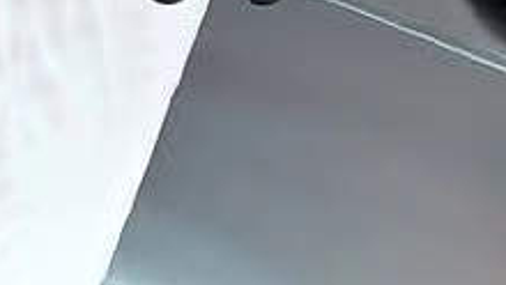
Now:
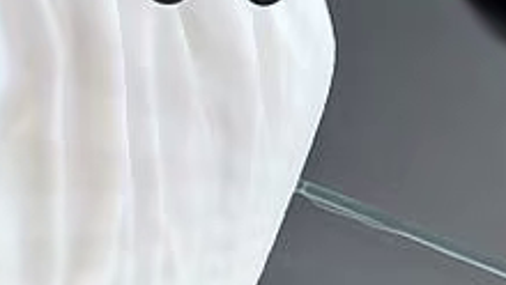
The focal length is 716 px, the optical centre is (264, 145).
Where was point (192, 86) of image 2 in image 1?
out of view
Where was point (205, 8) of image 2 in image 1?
out of view
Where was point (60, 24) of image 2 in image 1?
out of view
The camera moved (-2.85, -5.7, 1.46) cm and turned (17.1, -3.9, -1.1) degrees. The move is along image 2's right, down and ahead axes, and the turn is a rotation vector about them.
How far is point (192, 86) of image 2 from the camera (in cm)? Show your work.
Same point in image 1: out of view, so can't triangulate
Depth ≈ 45.1 cm
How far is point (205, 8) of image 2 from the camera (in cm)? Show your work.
Same point in image 1: out of view, so can't triangulate
Depth ≈ 42.7 cm
